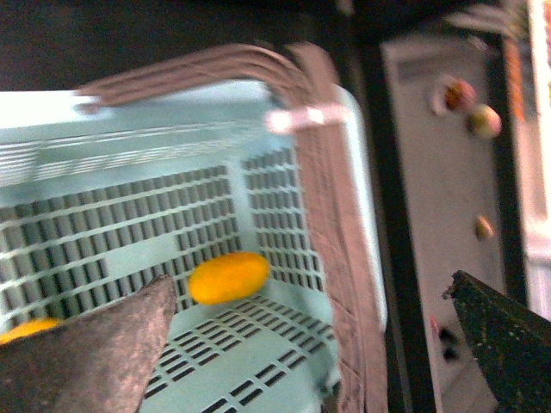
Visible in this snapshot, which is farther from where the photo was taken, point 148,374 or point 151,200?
point 151,200

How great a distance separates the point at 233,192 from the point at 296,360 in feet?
0.786

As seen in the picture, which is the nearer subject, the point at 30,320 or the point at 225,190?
the point at 30,320

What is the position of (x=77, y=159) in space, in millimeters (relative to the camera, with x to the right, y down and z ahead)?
(-172, -45, 297)

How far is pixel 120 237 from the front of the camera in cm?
39.6

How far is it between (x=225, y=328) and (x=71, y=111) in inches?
12.29

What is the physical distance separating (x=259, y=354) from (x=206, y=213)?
0.196 meters

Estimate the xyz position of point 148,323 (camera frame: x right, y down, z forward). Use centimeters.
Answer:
(-3.3, 2.9, 8.9)

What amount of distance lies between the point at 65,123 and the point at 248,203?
0.290m

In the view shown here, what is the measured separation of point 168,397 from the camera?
0.318 meters

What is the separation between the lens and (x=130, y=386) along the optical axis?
82mm

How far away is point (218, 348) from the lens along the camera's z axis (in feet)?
1.257

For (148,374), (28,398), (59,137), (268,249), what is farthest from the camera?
(268,249)

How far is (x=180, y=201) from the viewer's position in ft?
1.460

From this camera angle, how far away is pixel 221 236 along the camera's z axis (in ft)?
1.563

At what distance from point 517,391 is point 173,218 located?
0.405 m

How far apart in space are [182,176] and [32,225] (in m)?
0.174

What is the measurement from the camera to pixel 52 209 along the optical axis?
0.353 metres

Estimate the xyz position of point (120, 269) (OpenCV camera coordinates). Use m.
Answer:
(-0.176, 0.067, 0.391)

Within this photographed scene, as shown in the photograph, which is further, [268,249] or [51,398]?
[268,249]

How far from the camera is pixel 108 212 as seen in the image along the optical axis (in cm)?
39.1

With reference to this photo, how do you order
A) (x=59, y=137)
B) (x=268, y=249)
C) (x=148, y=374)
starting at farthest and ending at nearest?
(x=268, y=249)
(x=59, y=137)
(x=148, y=374)

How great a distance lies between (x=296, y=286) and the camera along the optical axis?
438mm
